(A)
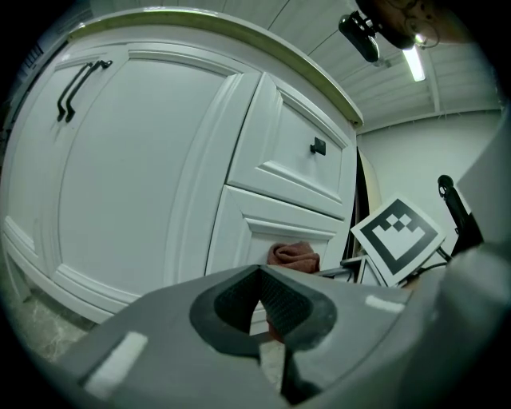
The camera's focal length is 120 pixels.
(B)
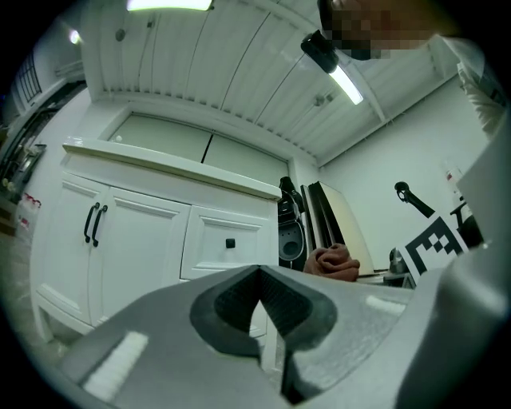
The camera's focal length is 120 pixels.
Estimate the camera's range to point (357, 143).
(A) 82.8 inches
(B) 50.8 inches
(A) 82.8 inches
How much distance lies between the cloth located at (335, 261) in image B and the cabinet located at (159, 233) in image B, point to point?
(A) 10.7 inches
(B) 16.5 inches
(B) 16.5 inches
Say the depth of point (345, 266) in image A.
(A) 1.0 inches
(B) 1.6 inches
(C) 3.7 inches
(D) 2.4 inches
(C) 3.7 inches
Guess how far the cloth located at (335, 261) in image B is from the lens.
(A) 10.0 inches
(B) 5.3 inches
(B) 5.3 inches
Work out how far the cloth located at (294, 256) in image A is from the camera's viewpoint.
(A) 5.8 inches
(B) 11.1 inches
(A) 5.8 inches
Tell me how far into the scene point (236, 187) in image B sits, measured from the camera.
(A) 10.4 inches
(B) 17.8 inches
(B) 17.8 inches
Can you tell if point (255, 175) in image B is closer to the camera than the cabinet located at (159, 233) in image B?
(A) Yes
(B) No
(B) No
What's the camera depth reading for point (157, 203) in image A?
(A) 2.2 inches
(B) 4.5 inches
(B) 4.5 inches
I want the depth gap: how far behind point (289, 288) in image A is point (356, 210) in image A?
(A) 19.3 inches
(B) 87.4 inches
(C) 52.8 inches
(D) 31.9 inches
(C) 52.8 inches
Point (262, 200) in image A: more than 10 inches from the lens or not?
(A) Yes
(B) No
(B) No
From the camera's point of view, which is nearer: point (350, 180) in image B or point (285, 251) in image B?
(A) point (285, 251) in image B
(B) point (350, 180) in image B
(A) point (285, 251) in image B
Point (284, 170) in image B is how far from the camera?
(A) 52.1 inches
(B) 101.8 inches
(B) 101.8 inches
